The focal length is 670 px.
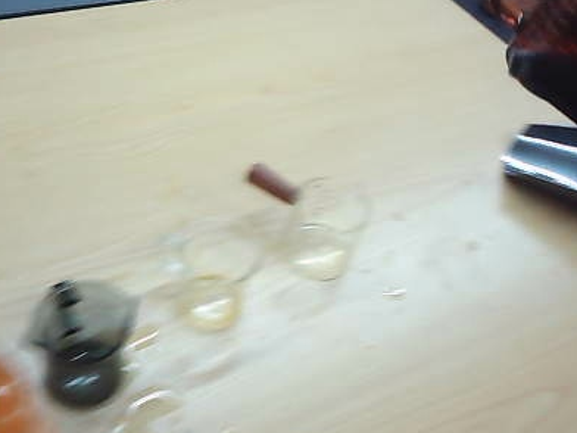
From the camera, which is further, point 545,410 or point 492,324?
point 492,324

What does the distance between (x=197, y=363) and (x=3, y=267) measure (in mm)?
163

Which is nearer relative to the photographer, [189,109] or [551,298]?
[551,298]

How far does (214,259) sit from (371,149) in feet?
0.724

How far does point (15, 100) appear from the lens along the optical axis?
612 millimetres

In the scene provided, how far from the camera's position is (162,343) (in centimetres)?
46.8

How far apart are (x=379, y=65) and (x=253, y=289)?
0.371 meters

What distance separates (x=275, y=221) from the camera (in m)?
0.572

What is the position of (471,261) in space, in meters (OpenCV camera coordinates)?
(0.157, 0.039, 0.585)

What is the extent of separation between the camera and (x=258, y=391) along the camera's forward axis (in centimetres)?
45.8

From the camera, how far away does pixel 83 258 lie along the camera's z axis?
505mm

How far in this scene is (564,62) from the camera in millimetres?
296

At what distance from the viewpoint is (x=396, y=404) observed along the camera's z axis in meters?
0.473

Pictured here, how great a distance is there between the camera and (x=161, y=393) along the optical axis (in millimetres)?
442

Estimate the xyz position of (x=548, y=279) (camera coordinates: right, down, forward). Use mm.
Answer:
(222, 54, 588)

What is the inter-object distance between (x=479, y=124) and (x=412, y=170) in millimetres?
126

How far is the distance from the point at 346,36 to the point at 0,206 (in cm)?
46.3

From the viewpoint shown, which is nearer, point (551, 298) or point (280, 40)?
point (551, 298)

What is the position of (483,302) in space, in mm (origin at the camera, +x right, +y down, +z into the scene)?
(158, 70, 554)

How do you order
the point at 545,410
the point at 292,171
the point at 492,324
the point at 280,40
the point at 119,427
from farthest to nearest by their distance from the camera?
the point at 280,40 > the point at 292,171 > the point at 492,324 > the point at 545,410 > the point at 119,427

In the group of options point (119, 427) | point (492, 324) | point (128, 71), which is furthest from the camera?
point (128, 71)

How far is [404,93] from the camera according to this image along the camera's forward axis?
2.450 ft

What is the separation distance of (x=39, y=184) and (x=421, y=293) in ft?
1.076
